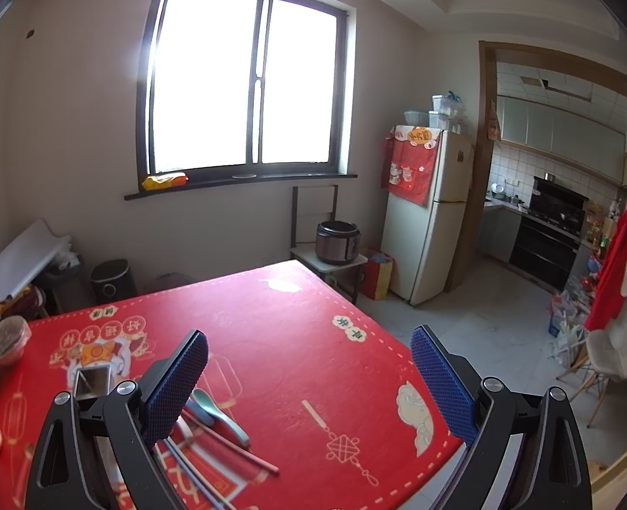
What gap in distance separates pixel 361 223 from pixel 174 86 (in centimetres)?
171.2

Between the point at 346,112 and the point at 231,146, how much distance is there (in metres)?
0.887

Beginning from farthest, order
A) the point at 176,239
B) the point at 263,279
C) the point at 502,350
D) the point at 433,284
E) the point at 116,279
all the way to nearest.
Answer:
the point at 433,284 > the point at 502,350 > the point at 176,239 > the point at 116,279 > the point at 263,279

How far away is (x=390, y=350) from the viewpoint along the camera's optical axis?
0.574 metres

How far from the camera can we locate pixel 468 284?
2355mm

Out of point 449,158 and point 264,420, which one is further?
point 449,158

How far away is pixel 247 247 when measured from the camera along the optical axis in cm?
163.6

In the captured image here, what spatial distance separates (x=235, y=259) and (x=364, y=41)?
6.150ft

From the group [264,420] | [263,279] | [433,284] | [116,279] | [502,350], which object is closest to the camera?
[264,420]

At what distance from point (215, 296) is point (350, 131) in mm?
1553

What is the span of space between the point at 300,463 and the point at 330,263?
4.343ft

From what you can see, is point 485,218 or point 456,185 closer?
point 456,185

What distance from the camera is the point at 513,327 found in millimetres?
1707

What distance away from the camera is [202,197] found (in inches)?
52.91

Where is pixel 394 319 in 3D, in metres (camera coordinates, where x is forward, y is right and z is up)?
(1.838, 0.599, -0.475)

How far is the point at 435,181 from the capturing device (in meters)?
1.598

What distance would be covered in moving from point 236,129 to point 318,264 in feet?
3.239

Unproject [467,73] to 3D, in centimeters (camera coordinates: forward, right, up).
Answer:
(148.6, 126.8, 149.4)

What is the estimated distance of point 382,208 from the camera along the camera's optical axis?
86.91 inches

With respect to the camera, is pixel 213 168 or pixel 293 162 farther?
pixel 293 162

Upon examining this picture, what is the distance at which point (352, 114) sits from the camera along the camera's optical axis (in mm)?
1706

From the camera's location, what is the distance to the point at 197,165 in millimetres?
1388

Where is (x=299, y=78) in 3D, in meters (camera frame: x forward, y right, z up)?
(1.507, -0.087, 1.213)
